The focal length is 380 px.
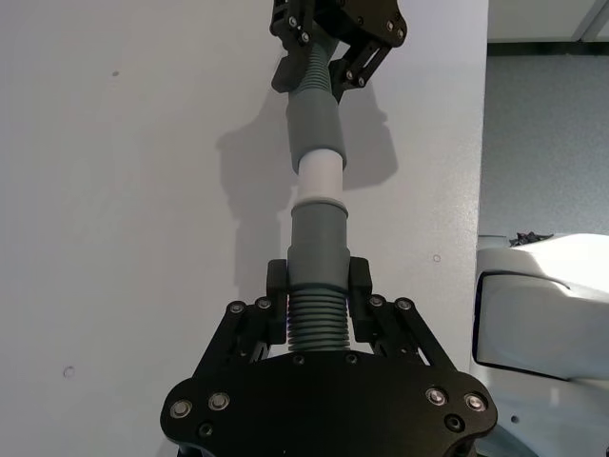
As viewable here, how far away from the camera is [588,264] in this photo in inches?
24.76

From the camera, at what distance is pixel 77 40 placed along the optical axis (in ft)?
1.050

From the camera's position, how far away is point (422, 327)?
142 mm

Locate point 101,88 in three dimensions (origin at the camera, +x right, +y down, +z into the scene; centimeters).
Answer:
(-16.3, -11.4, 30.0)

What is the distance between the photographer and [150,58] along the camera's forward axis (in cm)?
31.5

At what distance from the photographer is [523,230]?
948 mm

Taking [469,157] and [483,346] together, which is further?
[483,346]

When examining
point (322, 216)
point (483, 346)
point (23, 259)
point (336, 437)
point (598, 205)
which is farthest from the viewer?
point (598, 205)

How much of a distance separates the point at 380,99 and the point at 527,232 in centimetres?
84.1

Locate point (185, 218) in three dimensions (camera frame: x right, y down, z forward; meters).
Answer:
(-0.080, -0.008, 0.253)

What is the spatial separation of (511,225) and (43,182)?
0.997 meters

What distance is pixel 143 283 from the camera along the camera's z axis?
233mm

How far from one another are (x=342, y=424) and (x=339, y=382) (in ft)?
0.045

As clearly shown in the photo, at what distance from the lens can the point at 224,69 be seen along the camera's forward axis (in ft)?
1.024

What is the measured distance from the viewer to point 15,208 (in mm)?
252

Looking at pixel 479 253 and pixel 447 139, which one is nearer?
pixel 447 139

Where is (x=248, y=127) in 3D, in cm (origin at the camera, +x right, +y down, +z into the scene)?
(-4.2, -7.9, 28.8)

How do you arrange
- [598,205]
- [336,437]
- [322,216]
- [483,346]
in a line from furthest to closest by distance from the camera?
[598,205], [483,346], [322,216], [336,437]

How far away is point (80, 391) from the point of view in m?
0.207

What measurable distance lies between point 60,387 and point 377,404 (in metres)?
0.193

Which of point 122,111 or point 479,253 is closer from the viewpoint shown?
point 122,111

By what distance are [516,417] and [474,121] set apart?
545 mm

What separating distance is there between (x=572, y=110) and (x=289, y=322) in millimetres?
1276
